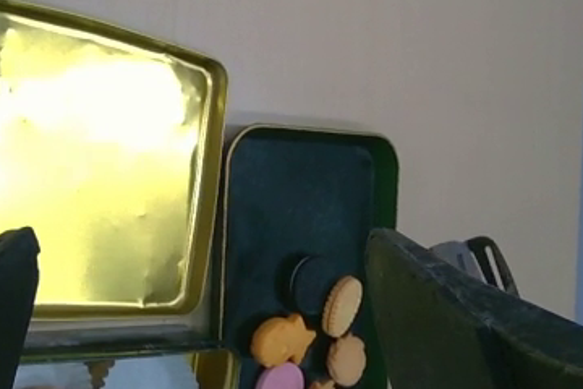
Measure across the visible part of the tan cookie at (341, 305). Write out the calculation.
Real size ≈ 5.0 cm
Edges: (327, 334), (356, 278)
Apparent size = √((356 - 327)² + (334 - 278)²) = 63 px
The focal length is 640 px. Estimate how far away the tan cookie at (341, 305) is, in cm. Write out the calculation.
Depth = focal length · real size / apparent size = 640 · 5.0 / 63 = 50.8 cm
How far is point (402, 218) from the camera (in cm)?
57.2
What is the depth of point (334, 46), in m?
0.512
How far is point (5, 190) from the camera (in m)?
0.360
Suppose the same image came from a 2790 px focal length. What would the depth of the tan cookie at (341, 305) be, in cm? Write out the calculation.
Depth = focal length · real size / apparent size = 2790 · 5.0 / 63 = 221.4 cm
